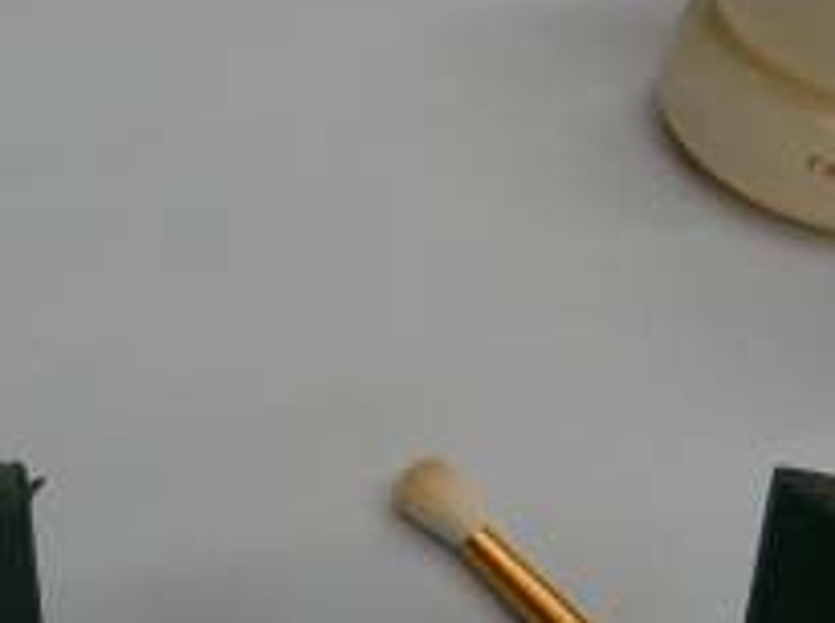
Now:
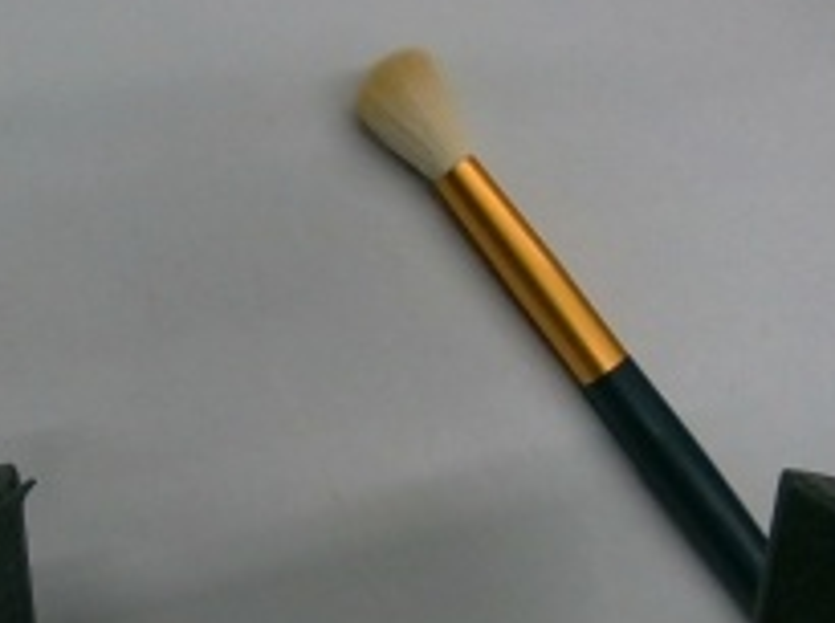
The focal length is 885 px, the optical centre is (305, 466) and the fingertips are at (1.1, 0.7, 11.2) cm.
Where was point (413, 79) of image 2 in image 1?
[431, 475]
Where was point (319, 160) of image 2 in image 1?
[366, 538]
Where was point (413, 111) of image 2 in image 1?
[434, 497]
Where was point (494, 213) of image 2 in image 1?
[508, 568]
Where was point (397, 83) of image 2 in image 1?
[420, 479]
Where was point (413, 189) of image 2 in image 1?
[444, 556]
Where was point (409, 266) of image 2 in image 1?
[444, 614]
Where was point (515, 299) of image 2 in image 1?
out of view
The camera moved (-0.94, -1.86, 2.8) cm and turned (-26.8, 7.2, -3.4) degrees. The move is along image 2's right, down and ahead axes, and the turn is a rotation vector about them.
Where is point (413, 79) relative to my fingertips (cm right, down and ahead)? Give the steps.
Same point in image 1: (431, 475)
Lens distortion: small
Corrected for the turn = (431, 475) rotated by (26.8, -7.2, 3.4) degrees = (337, 37)
Disparity in x = 337 - 413 = -76 px
Pixels from centre = 337 - 305 = 32 px
Depth = (focal length · move right - pixels from centre · move ahead) / disparity = (885 · (-0.94) - 32 · 2.8) / (-76) = (-831.9 - 89.6) / (-76) = -921.5 / (-76) = 12.1 cm
Right of the camera = (x - centre x) · depth / focal length = (413 - 305) · 12.1 / 885 = 1.5 cm
Down from the camera = (y - centre y) · depth / focal length = (79 - 466) · 12.1 / 885 = -5.3 cm
Offset = (right, down, depth) - fingertips = (1.5, -5.3, 12.1) - (1.1, 0.7, 11.2) = (0.4, -6.0, 0.9) cm
Is that point where the fingertips would close? no
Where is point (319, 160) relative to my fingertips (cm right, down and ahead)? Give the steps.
Same point in image 1: (366, 538)
Lens distortion: small
Corrected for the turn = (366, 538) rotated by (26.8, -7.2, 3.4) degrees = (261, 106)
Disparity in x = 261 - 319 = -58 px
Pixels from centre = 261 - 305 = -44 px
Depth = (focal length · move right - pixels from centre · move ahead) / disparity = (885 · (-0.94) - (-44) · 2.8) / (-58) = (-831.9 - (-123.2)) / (-58) = -708.7 / (-58) = 12.2 cm
Right of the camera = (x - centre x) · depth / focal length = (319 - 305) · 12.2 / 885 = 0.2 cm
Down from the camera = (y - centre y) · depth / focal length = (160 - 466) · 12.2 / 885 = -4.2 cm
Offset = (right, down, depth) - fingertips = (0.2, -4.2, 12.2) - (1.1, 0.7, 11.2) = (-0.9, -4.9, 1.0) cm
Is that point where the fingertips would close? no
